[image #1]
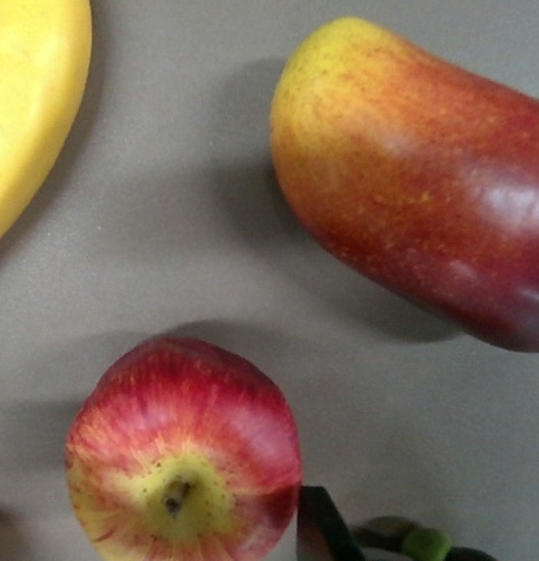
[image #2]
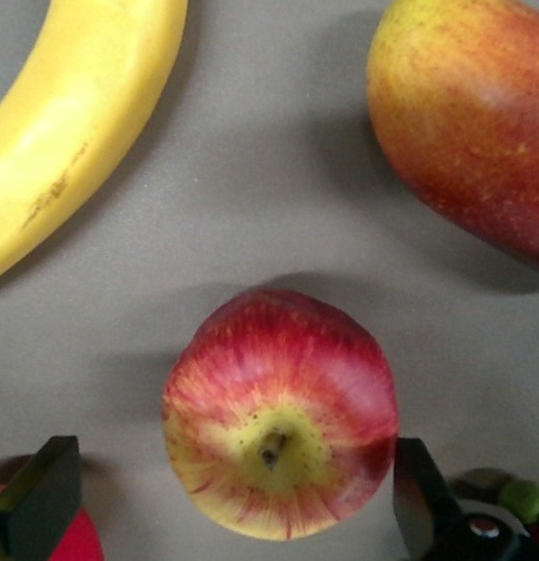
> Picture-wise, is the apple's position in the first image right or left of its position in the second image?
left
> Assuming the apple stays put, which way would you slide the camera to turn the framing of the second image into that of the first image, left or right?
right
